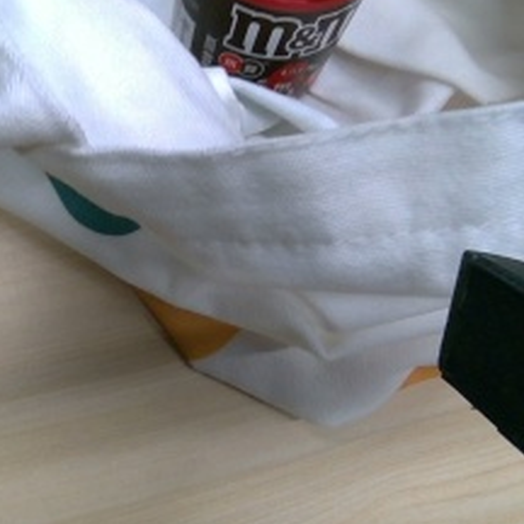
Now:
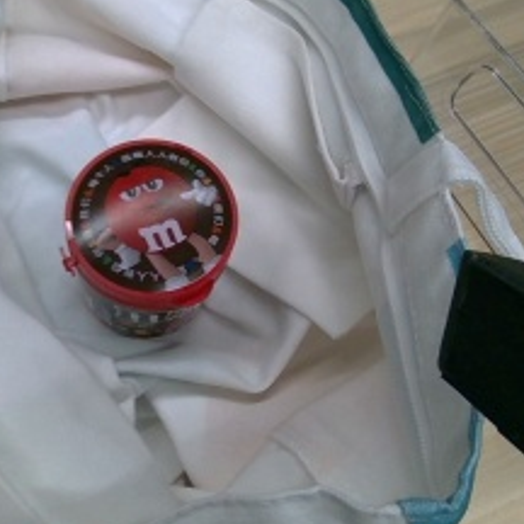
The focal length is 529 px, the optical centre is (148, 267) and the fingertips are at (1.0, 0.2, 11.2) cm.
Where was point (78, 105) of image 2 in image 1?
out of view
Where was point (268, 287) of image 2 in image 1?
[396, 63]
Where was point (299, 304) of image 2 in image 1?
[441, 73]
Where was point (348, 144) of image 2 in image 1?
out of view
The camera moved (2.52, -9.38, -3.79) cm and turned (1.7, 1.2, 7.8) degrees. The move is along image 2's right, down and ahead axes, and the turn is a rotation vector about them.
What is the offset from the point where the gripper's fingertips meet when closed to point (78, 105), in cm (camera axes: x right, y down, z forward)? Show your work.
In image 1: out of view, so can't triangulate
Depth ≈ 29.1 cm
Right of the camera = (x - centre x) · depth / focal length = (78 - 148) · 29.1 / 529 = -3.9 cm
Down from the camera = (y - centre y) · depth / focal length = (105 - 267) · 29.1 / 529 = -8.9 cm
Offset = (right, down, depth) - fingertips = (-3.9, -8.9, 29.1) - (1.0, 0.2, 11.2) = (-4.9, -9.1, 17.9) cm
Would the fingertips close on that exact spot? no
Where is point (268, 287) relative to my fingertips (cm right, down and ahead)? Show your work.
In image 1: (396, 63)
Lens distortion: small
With the camera's turn undone = (396, 63) rotated by (-1.7, -1.2, -7.8) degrees = (352, 52)
Shift in y = 52 - 287 = -235 px
Pixels from centre = 52 - 267 = -215 px
Depth = (focal length · move down - pixels from centre · move ahead) / shift = (529 · (-9.38) - (-215) · (-3.79)) / (-235) = (-4962.02 - 814.85) / (-235) = -5776.87 / (-235) = 24.6 cm
Right of the camera = (x - centre x) · depth / focal length = (268 - 148) · 24.6 / 529 = 5.6 cm
Down from the camera = (y - centre y) · depth / focal length = (287 - 267) · 24.6 / 529 = 0.9 cm
Offset = (right, down, depth) - fingertips = (5.6, 0.9, 24.6) - (1.0, 0.2, 11.2) = (4.6, 0.7, 13.4) cm
Would the fingertips close on that exact spot? no
